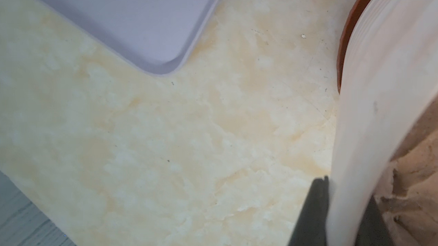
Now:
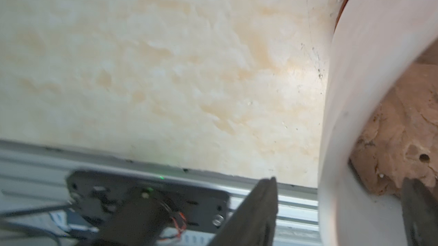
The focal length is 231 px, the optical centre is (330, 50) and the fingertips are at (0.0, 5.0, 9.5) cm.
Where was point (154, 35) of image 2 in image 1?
[238, 202]
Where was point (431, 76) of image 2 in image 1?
out of view
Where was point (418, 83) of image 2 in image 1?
out of view
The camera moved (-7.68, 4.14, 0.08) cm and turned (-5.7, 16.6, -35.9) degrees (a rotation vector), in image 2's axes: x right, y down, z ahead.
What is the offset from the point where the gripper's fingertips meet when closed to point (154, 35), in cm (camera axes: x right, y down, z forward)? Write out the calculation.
In image 1: (238, 202)
Lens distortion: small, but non-square pixels can throw off triangulation
Estimated depth ≈ 23.8 cm
Right of the camera = (x - centre x) · depth / focal length = (154 - 330) · 23.8 / 231 = -18.1 cm
Down from the camera = (y - centre y) · depth / focal length = (35 - 50) · 23.8 / 231 = -1.5 cm
Offset = (right, down, depth) - fingertips = (-18.1, -1.5, 23.8) - (0.0, 5.0, 9.5) = (-18.1, -6.5, 14.3) cm
Between the fingers? no
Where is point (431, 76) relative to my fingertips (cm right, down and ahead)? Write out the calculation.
In image 1: out of view, so can't triangulate
Estimated depth ≈ 12.9 cm
Right of the camera ≈ 5.6 cm
Down from the camera ≈ 1.3 cm
Offset = (right, down, depth) - fingertips = (5.6, 1.3, 12.9) - (0.0, 5.0, 9.5) = (5.6, -3.7, 3.4) cm
Between the fingers? no
